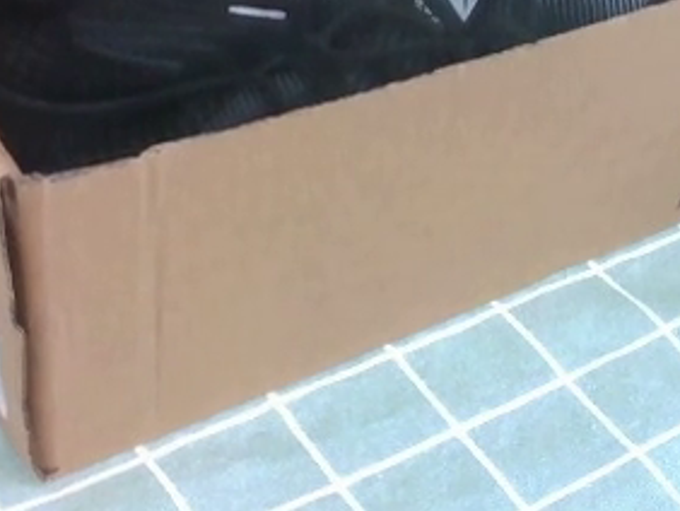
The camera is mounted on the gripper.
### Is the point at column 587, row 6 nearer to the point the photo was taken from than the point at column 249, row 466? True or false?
False.

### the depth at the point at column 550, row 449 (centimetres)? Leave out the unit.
48.7

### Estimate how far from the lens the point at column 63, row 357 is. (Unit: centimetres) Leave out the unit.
42.7

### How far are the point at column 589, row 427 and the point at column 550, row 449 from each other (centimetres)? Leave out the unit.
1.8

